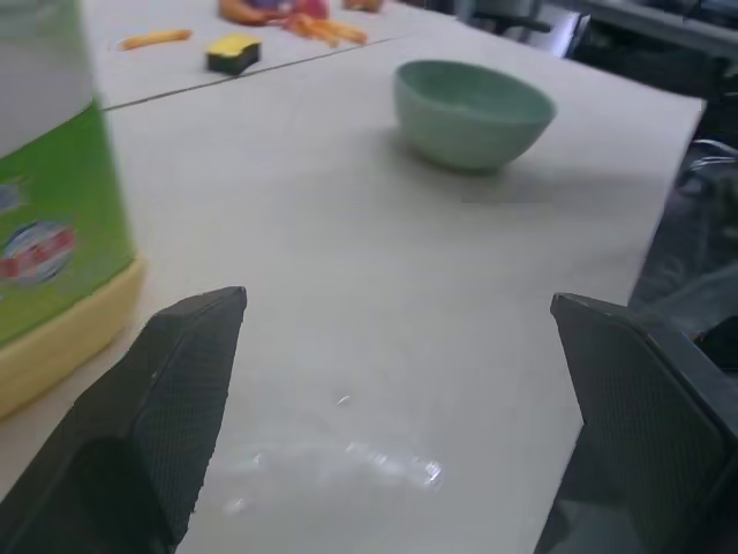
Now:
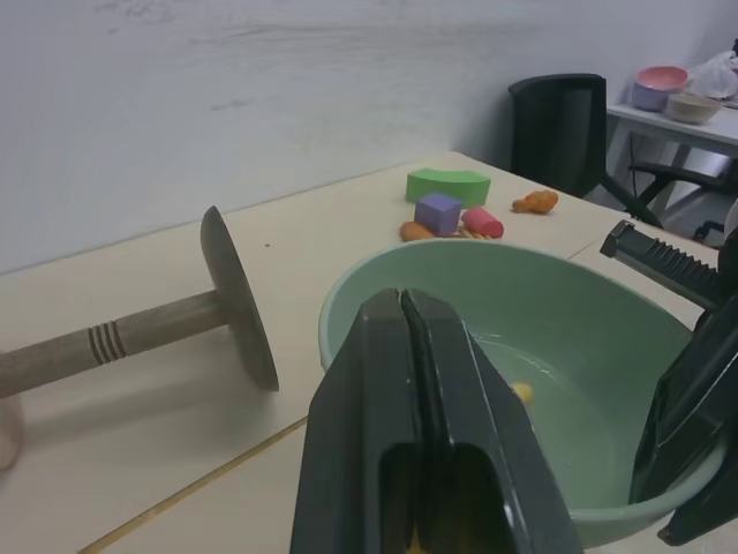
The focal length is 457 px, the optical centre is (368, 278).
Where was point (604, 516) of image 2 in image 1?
on the gripper
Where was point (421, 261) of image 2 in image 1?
out of view
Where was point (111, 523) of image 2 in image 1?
out of view
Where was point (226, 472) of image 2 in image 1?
out of view
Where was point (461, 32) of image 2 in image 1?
out of view
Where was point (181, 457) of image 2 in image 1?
out of view
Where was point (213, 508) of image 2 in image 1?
out of view
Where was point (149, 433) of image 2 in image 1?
out of view
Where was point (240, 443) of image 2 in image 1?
out of view
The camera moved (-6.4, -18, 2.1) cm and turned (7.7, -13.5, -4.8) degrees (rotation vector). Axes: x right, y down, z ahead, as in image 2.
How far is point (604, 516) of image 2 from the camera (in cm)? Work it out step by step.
Same point in image 1: it moves with the camera, so can't triangulate
Depth ~ 10.3 cm
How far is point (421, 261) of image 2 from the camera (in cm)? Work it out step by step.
Same point in image 1: out of view, so can't triangulate
Depth ~ 22.3 cm
